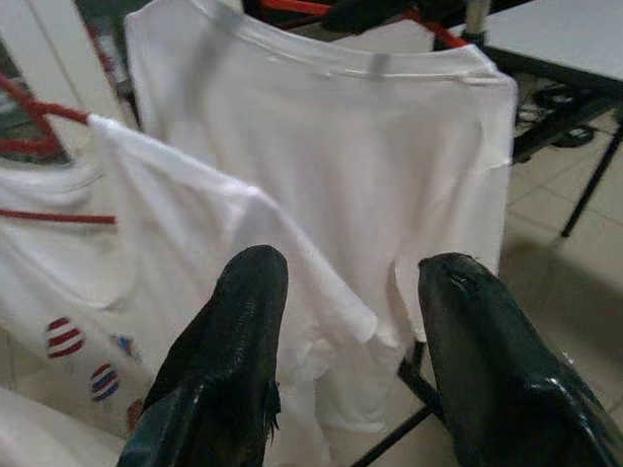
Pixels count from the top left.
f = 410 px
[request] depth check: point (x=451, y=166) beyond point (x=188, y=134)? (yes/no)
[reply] no
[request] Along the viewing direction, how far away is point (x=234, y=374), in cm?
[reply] ~6.3 cm
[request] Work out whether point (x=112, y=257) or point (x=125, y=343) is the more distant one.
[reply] point (x=125, y=343)
